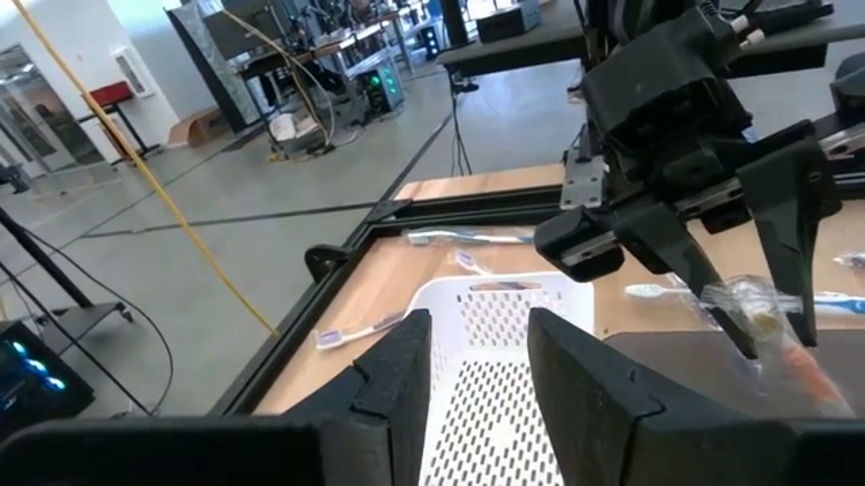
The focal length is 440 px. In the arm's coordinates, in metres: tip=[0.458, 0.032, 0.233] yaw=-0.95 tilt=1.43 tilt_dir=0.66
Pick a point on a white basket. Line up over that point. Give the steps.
White basket: pixel (488, 447)
Going straight down, the gripper lands: below the picture
Gap right in the picture ≈ -0.031 m
Gap up in the picture ≈ 0.129 m
Picture right, in the arm's axes = (cos(yaw), sin(yaw)) = (cos(-0.95), sin(-0.95)) = (0.582, -0.813)
Picture up, in the arm's axes = (-sin(yaw), cos(yaw)) = (0.813, 0.582)
Move = gap right × picture right + gap up × picture up = -0.031 × (0.582, -0.813) + 0.129 × (0.813, 0.582) = (0.087, 0.100) m
New position = tip + move = (0.458, 0.032) + (0.087, 0.100) = (0.545, 0.132) m
Length of the move = √(0.087² + 0.100²) = 0.133 m
Lined up before the move (within 0.02 m)? 0.133 ≥ 0.02, so no
